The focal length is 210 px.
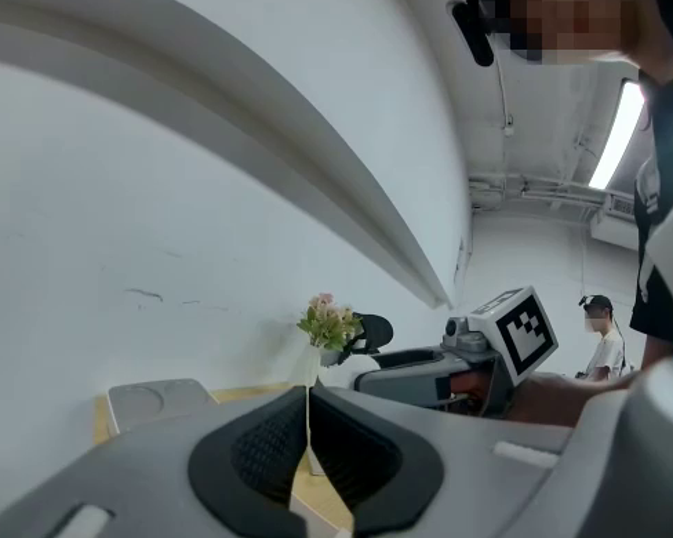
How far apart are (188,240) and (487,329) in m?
0.540

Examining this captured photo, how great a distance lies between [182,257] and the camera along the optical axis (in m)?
0.396

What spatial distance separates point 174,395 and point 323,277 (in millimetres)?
613

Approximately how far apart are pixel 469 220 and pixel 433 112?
252.1 cm

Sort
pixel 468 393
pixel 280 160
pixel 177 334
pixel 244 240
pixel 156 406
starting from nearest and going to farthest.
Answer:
pixel 468 393, pixel 156 406, pixel 177 334, pixel 244 240, pixel 280 160

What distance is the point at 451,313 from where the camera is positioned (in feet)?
10.564

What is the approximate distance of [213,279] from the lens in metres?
0.460

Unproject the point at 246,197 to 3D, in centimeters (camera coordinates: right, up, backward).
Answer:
(-23.4, 19.2, -50.6)

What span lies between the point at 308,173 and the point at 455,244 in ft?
7.031

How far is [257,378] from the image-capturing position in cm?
60.0

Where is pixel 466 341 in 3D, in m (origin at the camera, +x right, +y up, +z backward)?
(0.127, -0.067, -0.180)

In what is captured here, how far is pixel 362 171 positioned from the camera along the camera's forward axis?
654 mm

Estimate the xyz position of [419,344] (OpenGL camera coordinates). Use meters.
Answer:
(1.025, -0.891, -2.367)

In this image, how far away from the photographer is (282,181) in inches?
23.18

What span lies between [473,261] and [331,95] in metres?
3.741

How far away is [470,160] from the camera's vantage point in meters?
2.627

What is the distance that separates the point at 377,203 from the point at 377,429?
85.6cm

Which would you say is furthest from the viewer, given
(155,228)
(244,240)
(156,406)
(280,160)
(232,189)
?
(280,160)

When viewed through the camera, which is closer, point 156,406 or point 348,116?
point 156,406

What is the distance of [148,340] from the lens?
339 millimetres

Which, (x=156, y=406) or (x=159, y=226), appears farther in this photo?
(x=159, y=226)

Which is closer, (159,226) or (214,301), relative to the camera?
(159,226)

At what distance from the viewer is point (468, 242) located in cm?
316.2
